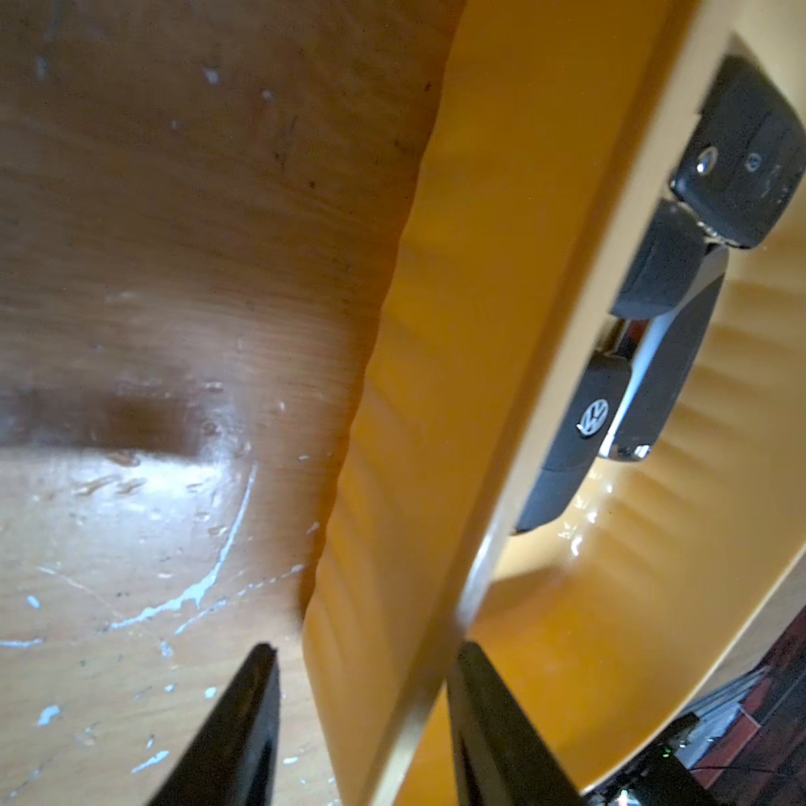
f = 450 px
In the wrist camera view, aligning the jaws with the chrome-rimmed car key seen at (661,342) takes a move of ten centimetres right and four centimetres up.
